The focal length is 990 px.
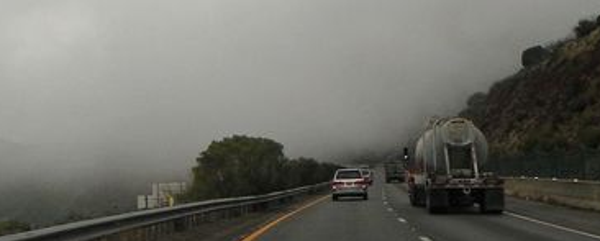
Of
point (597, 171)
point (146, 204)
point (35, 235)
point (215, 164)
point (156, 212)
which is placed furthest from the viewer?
point (215, 164)

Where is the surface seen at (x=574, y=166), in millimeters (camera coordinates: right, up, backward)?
(10404, -1742, -38748)

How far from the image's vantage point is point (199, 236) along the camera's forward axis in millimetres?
22634

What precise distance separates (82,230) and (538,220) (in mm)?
16709

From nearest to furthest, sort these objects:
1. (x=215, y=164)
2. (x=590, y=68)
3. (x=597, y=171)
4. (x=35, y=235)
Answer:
(x=35, y=235) < (x=597, y=171) < (x=215, y=164) < (x=590, y=68)

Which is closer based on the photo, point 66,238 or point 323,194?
point 66,238

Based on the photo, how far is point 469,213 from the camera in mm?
33106

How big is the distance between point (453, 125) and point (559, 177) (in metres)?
9.18

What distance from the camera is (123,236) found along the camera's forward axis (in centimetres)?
1649

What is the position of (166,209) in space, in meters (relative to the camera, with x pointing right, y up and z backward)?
(-2.85, -1.89, -21.06)

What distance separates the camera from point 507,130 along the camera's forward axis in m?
81.4

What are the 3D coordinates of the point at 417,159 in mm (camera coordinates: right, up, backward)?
(4521, -1524, -39030)

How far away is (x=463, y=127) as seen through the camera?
3443 centimetres

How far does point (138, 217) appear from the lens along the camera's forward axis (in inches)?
719

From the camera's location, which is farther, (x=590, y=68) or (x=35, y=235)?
(x=590, y=68)

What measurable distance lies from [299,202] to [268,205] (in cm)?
996

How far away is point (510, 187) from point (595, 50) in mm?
21602

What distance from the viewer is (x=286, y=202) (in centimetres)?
4814

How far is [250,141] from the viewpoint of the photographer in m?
68.1

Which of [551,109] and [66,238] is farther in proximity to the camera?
[551,109]

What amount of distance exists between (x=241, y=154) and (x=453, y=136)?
1932 centimetres

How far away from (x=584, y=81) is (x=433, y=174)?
3425 cm

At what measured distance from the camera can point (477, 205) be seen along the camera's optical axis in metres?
36.4
